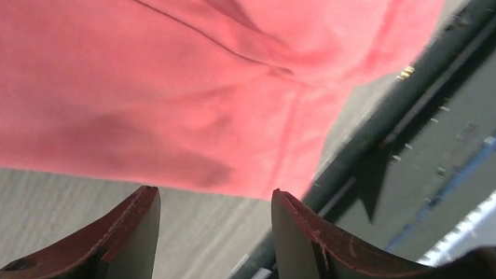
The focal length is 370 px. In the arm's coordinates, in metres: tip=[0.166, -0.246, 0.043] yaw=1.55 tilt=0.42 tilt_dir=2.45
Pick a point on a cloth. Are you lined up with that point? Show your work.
Cloth: at (183, 56)
Spot straight below the gripper: (200, 163)
Offset right in the image ≈ -0.007 m
Offset up in the image ≈ 0.053 m
Image right, in the arm's axes = (cos(yaw), sin(yaw)) = (cos(1.55), sin(1.55)) = (0.021, 1.000)
Image up, in the arm's axes = (-sin(yaw), cos(yaw)) = (-1.000, 0.021)
Move = offset right × image right + offset up × image up = -0.007 × (0.021, 1.000) + 0.053 × (-1.000, 0.021) = (-0.053, -0.006) m
Goal = tip + move = (0.166, -0.246) + (-0.053, -0.006) = (0.113, -0.252) m
Distance to move = √((-0.053)² + (-0.006)²) = 0.053 m
Lined up (within 0.02 m)? 0.053 ≥ 0.02, so no
